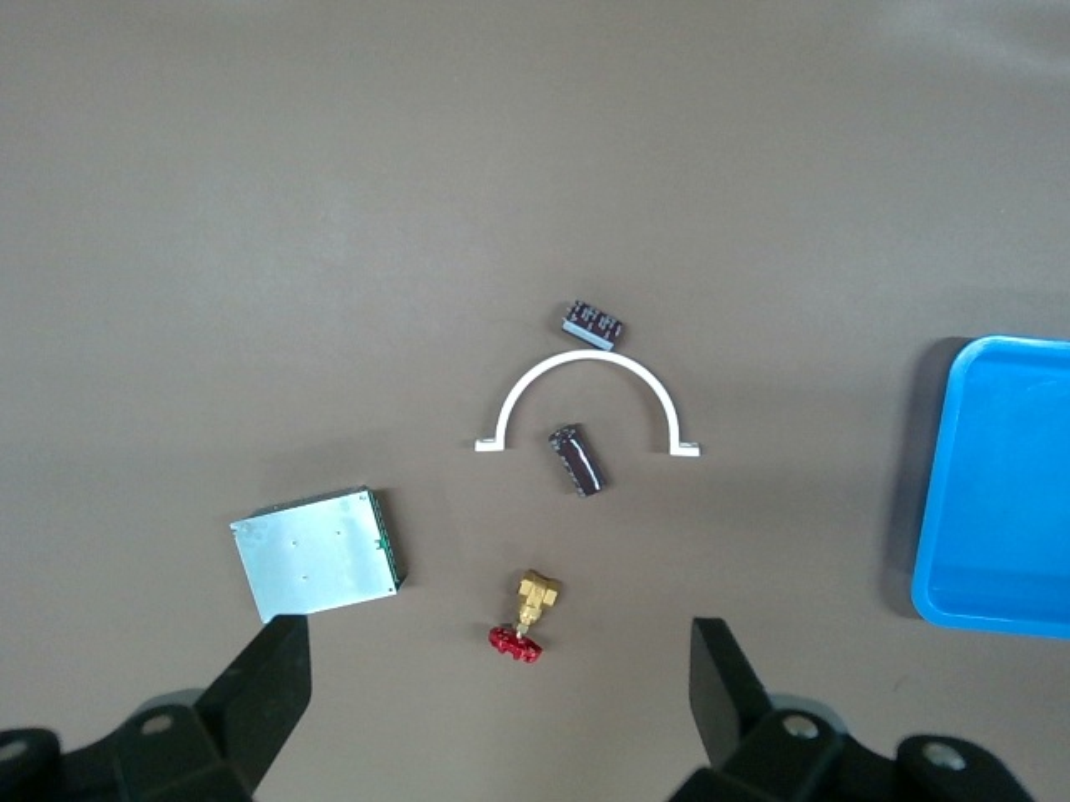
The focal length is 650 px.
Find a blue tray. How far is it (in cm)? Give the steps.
Position in the image: (993, 550)
Opposite edges: (991, 336), (991, 630)
Size in pixels = 630 - 336 = 294 px
Real size ≈ 26.0 cm
Depth = focal length · real size / size in pixels = 650 · 26.0 / 294 = 57.5 cm
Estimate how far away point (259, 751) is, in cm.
12.7
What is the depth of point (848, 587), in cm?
60.6
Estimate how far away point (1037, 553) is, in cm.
59.4
